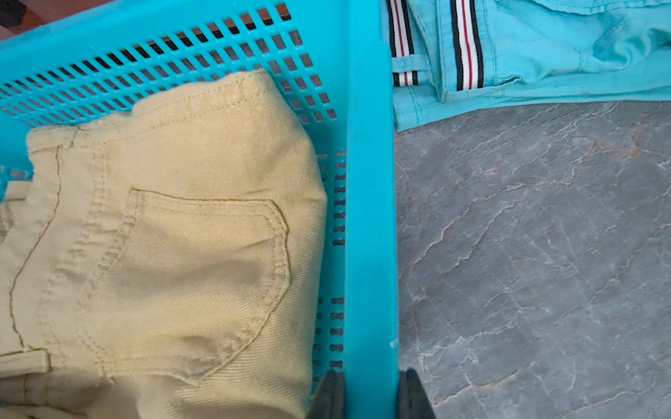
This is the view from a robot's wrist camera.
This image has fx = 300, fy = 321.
**Question:** Please compute the straight-line distance between point 582,310 and point 169,165. [mm] Tell me briefly.
**Answer:** Between point 582,310 and point 169,165, the distance is 278mm.

**Question:** Please compute the straight-line distance between point 509,17 and point 122,205. [mm] Tell me briefly.
**Answer:** Between point 509,17 and point 122,205, the distance is 295mm.

**Question:** Please compute the straight-line distance between point 2,119 and point 121,64. [mm] Tell me briefly.
**Answer:** Between point 2,119 and point 121,64, the distance is 111mm.

